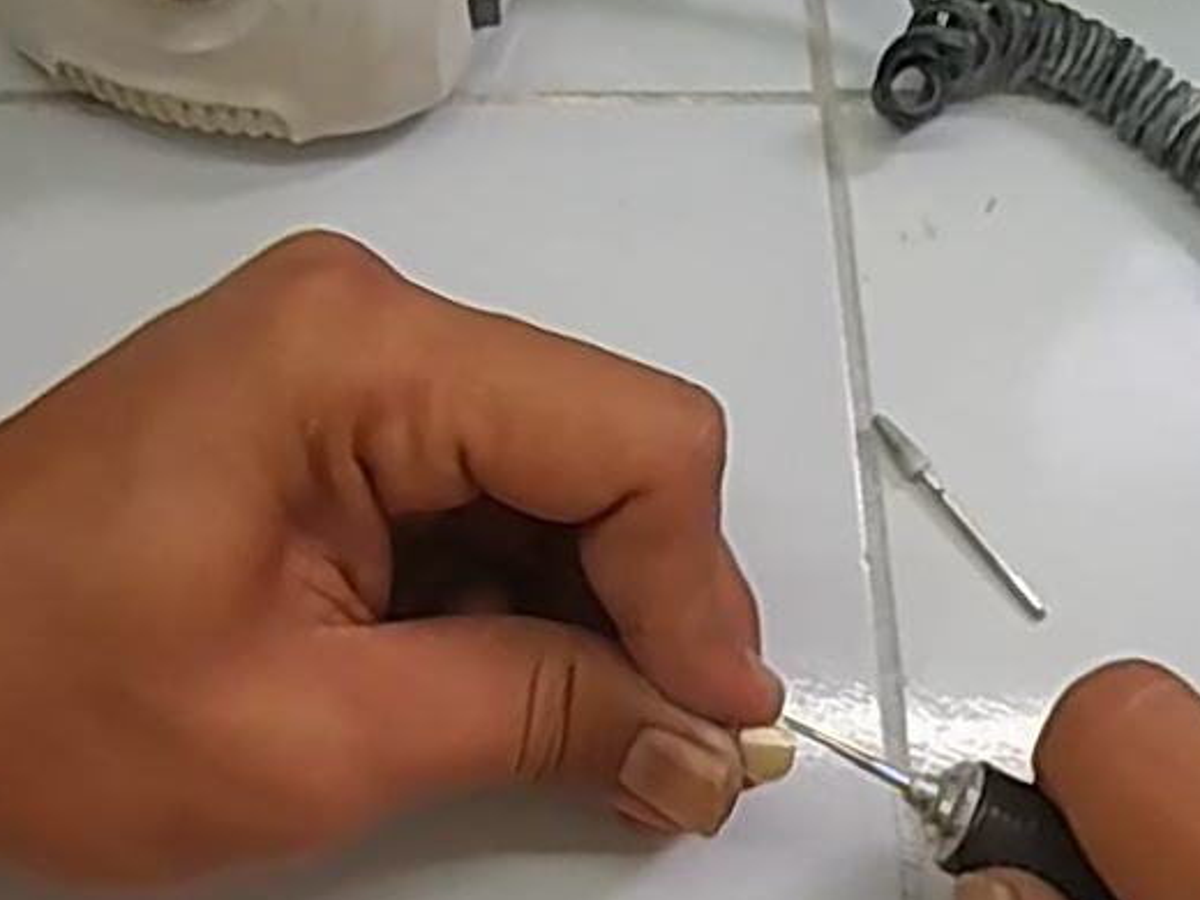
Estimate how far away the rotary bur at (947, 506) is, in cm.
26.1
